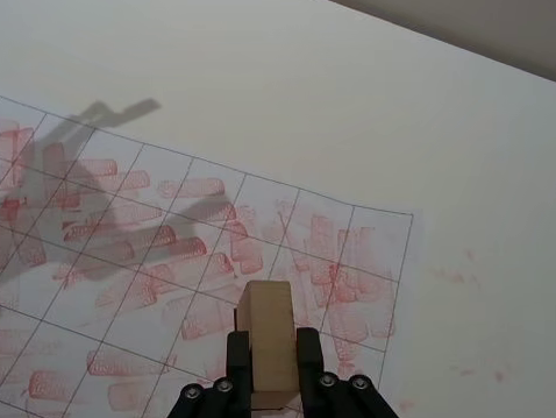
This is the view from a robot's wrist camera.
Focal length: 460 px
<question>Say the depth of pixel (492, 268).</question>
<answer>Estimated at 248 mm.</answer>
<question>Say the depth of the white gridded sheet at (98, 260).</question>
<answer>Estimated at 235 mm.</answer>
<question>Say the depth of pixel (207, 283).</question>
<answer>Estimated at 233 mm.</answer>
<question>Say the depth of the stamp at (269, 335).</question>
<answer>Estimated at 164 mm.</answer>
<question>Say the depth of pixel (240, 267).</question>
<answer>Estimated at 239 mm.</answer>
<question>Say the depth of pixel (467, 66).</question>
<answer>Estimated at 319 mm.</answer>
